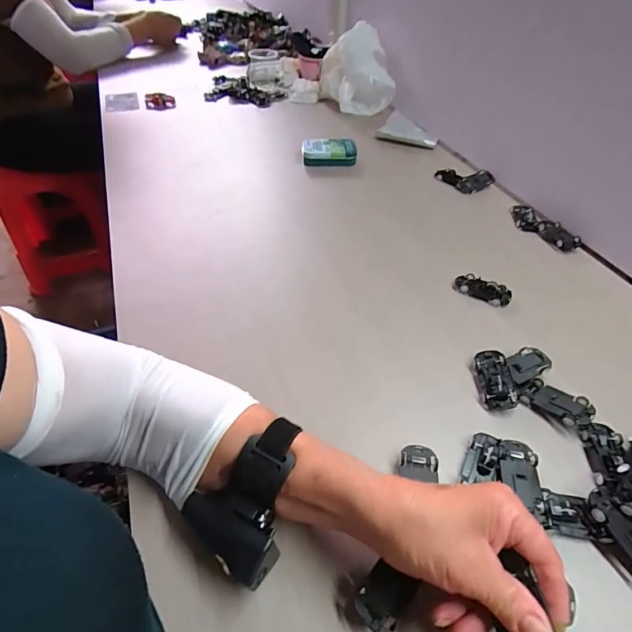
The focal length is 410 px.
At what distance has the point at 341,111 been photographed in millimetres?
876

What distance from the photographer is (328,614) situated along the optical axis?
271 mm

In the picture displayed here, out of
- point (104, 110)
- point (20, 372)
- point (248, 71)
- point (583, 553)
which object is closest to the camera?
point (20, 372)

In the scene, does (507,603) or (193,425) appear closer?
(507,603)

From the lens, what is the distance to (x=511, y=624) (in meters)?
0.219

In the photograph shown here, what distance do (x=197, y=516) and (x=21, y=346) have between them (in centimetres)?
15.6

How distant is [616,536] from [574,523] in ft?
0.083

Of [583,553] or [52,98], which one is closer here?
[583,553]

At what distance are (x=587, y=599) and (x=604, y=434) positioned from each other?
0.450 ft

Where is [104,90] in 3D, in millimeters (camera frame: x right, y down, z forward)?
(-474, -507, 916)

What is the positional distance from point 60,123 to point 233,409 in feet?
4.139

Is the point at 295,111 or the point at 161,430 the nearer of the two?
the point at 161,430

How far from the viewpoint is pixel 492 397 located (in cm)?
37.9

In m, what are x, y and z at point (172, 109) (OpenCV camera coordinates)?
(-0.302, -0.434, 0.860)

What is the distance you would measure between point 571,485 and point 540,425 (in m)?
0.056

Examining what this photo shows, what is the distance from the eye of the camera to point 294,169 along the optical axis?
0.696 metres

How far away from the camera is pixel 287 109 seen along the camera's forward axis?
0.900m

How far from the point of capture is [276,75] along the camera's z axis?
0.998 m

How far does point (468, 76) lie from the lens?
3.242 feet

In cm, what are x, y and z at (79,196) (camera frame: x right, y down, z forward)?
(-76.0, -38.4, 130.9)

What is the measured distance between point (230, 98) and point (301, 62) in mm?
201

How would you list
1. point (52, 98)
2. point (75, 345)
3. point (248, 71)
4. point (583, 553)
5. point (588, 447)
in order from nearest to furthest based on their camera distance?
1. point (75, 345)
2. point (583, 553)
3. point (588, 447)
4. point (248, 71)
5. point (52, 98)

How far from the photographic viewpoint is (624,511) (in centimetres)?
29.8
